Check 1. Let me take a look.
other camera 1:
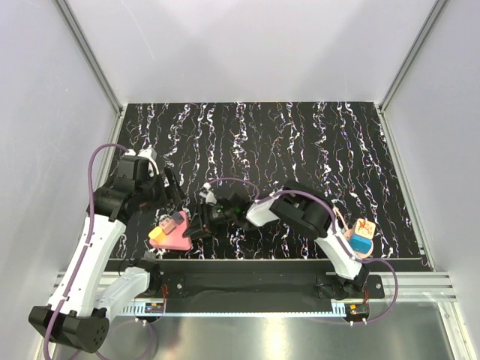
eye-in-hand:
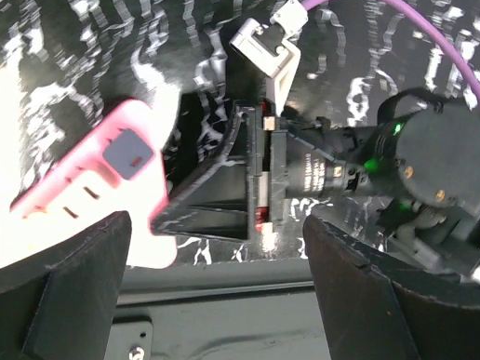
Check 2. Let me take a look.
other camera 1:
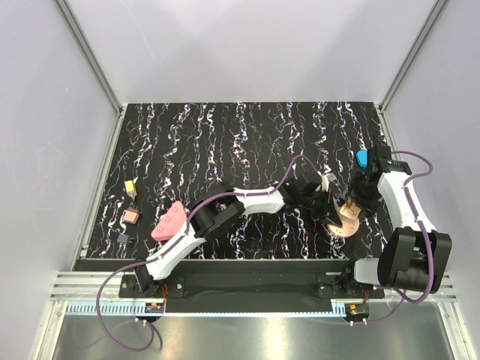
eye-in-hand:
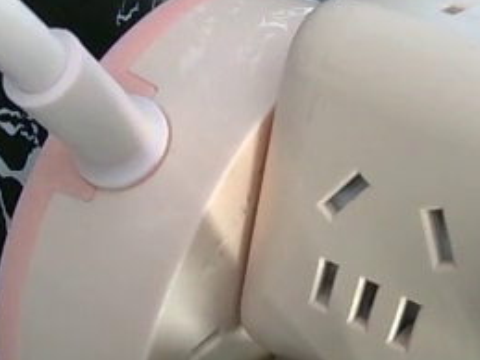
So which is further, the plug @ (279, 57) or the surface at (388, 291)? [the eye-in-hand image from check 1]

the plug @ (279, 57)

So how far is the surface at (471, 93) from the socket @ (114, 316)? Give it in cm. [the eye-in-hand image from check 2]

5.6 cm

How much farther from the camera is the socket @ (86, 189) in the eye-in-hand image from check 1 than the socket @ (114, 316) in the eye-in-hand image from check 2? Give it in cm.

14.8 cm

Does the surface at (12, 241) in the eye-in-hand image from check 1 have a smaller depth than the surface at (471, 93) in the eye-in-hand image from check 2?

no

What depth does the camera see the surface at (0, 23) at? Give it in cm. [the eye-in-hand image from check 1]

24.5 cm

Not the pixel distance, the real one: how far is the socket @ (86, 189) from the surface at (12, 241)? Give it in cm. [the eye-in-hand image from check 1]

9.7 cm

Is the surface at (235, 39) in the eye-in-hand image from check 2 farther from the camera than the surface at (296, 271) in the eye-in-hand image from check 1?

no

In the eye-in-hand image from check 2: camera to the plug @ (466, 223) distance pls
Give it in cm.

8.5 cm

